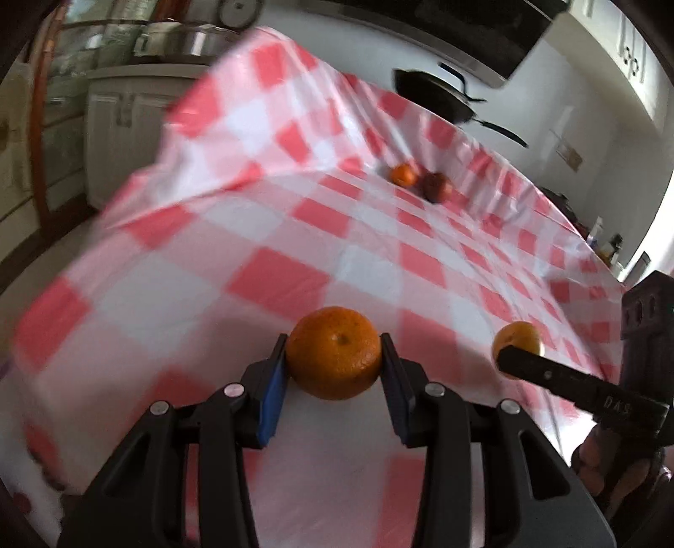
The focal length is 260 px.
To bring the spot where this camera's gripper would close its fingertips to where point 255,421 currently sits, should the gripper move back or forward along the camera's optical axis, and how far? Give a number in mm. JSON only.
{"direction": "back", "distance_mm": 61}

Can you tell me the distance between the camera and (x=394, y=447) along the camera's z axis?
11.0 cm

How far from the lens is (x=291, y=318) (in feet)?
0.490

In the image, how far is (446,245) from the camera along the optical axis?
34.0 centimetres

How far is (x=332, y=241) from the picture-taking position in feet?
0.748

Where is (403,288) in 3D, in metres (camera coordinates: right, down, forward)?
(0.057, 0.008, 0.216)

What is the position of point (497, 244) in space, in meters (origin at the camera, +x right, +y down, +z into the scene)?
(0.363, -0.077, 0.504)

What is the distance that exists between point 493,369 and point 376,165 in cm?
42.5

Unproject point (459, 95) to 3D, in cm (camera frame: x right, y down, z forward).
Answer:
(36.6, -54.6, 56.9)

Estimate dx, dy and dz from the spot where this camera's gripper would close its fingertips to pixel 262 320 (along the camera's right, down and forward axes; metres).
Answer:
(-0.041, -0.011, 0.009)

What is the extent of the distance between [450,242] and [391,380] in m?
0.316

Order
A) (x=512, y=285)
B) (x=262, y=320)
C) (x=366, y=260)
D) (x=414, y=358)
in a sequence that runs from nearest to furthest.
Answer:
1. (x=262, y=320)
2. (x=414, y=358)
3. (x=366, y=260)
4. (x=512, y=285)

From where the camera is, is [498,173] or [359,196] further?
[498,173]

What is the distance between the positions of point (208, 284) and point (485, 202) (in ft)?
1.870

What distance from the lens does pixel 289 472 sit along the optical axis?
0.281ft

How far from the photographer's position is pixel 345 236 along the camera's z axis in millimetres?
244

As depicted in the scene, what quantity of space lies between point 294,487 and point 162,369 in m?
0.078

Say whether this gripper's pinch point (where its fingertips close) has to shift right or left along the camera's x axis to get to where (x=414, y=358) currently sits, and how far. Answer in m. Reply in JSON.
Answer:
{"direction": "right", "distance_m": 0.052}

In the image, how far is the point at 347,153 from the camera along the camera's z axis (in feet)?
1.322

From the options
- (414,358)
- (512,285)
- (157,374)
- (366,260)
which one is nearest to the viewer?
(157,374)

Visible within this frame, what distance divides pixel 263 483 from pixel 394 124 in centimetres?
56.7

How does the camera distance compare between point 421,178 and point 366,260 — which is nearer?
point 366,260

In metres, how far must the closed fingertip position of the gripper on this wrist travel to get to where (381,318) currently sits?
0.058

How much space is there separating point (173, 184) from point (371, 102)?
1.441ft

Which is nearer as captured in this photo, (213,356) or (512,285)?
(213,356)

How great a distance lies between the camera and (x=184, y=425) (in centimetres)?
6.3

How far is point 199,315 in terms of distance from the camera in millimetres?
125
